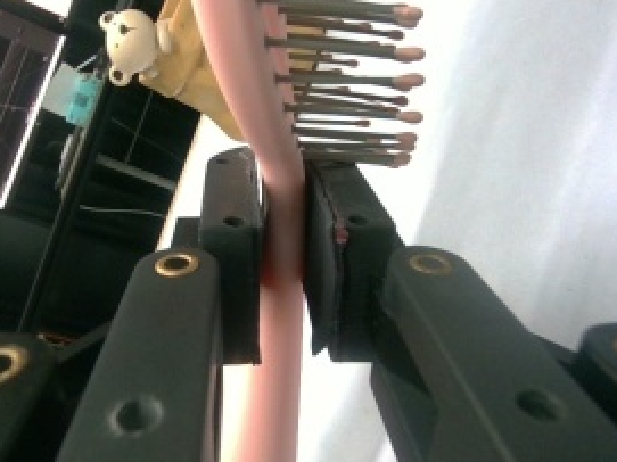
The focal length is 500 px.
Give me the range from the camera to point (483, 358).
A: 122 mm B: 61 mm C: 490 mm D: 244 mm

B

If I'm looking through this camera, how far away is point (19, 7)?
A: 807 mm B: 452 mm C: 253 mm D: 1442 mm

D

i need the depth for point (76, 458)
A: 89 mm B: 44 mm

B

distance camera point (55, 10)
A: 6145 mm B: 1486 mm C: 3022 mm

B

